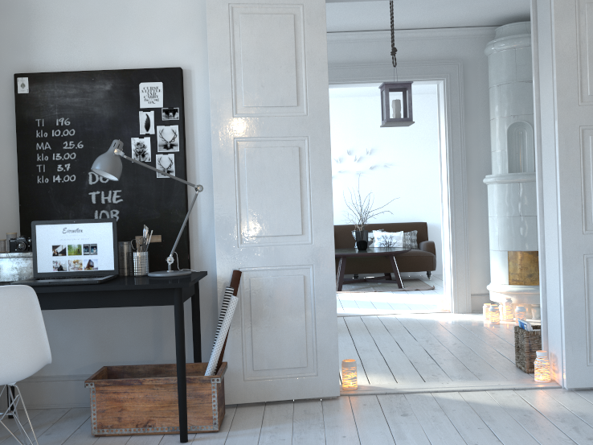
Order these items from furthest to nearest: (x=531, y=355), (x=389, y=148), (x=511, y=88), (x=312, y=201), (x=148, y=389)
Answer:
(x=389, y=148) > (x=511, y=88) > (x=531, y=355) > (x=312, y=201) > (x=148, y=389)

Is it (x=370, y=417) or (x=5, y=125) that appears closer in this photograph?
(x=370, y=417)

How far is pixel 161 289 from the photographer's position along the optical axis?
3.37 meters

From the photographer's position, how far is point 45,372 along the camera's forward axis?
4107 mm

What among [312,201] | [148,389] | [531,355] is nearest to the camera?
[148,389]

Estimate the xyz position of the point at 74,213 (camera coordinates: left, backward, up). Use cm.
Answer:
(126, -404, 5)

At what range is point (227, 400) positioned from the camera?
393 cm

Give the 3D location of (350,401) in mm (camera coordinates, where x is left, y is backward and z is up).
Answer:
(-304, -3995, -999)

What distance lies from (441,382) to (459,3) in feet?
11.3

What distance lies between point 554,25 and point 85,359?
3257mm

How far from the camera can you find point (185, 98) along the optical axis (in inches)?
161

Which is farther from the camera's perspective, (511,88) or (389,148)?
(389,148)

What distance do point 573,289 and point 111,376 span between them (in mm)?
2585

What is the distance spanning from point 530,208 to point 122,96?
4.00 metres

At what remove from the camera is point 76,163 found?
13.2 ft

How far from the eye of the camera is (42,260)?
12.2 feet

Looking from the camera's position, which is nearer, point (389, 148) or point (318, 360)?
point (318, 360)

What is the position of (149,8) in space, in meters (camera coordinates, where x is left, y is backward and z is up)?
(0.84, -4.07, 1.22)

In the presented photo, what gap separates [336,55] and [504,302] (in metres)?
2.89

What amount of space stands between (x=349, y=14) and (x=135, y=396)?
416cm

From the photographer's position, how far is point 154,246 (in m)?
4.03

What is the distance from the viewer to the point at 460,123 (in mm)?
7036

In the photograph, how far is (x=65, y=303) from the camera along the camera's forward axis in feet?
11.1
